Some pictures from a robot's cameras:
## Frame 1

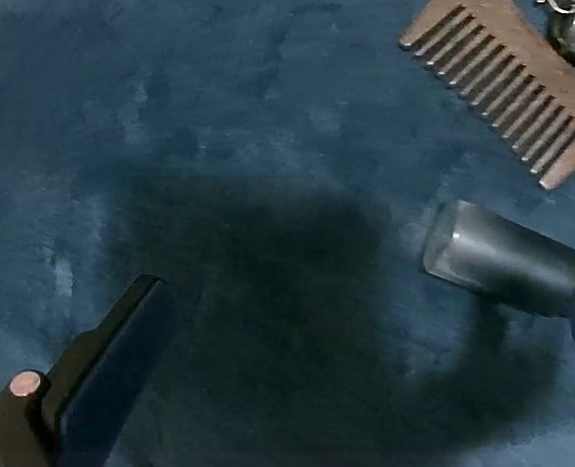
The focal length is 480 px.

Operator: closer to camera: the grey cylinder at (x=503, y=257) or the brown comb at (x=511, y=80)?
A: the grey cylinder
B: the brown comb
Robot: A: the grey cylinder
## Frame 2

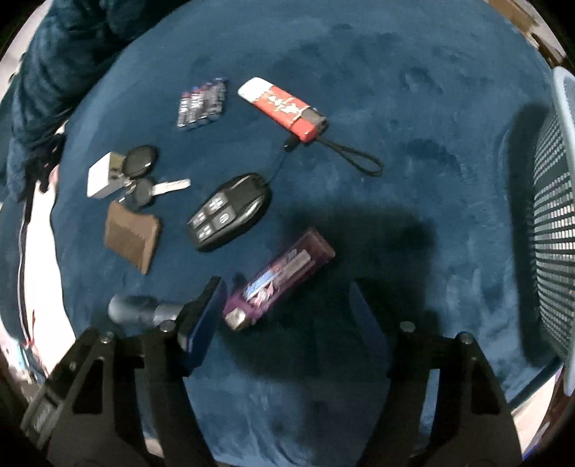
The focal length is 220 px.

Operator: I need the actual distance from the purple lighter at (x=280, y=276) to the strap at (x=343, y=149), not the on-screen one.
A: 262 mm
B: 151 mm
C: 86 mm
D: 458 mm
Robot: C: 86 mm
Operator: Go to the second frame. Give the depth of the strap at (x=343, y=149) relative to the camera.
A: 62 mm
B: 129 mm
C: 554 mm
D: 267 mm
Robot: B: 129 mm
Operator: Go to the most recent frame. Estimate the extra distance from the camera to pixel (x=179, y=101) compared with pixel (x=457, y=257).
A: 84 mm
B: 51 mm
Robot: A: 84 mm
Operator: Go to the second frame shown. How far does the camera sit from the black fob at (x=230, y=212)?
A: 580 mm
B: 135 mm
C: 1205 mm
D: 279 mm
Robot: B: 135 mm
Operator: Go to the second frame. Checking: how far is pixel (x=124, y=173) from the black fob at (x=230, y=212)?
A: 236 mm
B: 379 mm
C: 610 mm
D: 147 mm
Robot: D: 147 mm
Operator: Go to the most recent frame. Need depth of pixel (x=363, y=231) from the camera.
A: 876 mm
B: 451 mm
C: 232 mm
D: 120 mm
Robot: D: 120 mm
